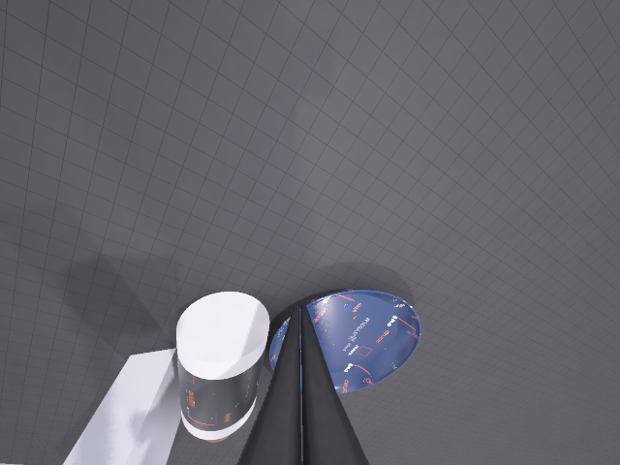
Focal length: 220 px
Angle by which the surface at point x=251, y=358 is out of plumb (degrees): 47
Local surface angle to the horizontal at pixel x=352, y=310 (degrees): 0
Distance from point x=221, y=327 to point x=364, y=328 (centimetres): 12.5
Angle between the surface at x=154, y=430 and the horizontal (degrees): 90
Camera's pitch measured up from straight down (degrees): 28
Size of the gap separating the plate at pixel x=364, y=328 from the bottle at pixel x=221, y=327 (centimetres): 0.8
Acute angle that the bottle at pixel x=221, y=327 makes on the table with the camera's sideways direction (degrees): 78
